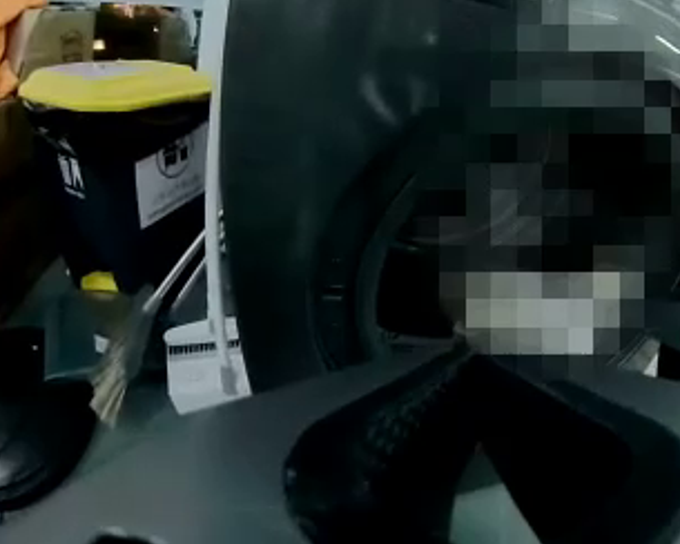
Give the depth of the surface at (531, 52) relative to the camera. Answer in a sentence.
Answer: From the viewpoint of this photo, the surface at (531, 52) is 0.148m away.
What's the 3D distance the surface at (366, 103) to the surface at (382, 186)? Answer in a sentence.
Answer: distance from the surface at (366, 103) to the surface at (382, 186) is roughly 0.059m
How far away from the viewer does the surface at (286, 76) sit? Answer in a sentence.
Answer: The surface at (286, 76) has a depth from the camera of 0.189m.
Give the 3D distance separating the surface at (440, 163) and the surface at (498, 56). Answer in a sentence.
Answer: The Euclidean distance from the surface at (440, 163) to the surface at (498, 56) measures 0.080m.
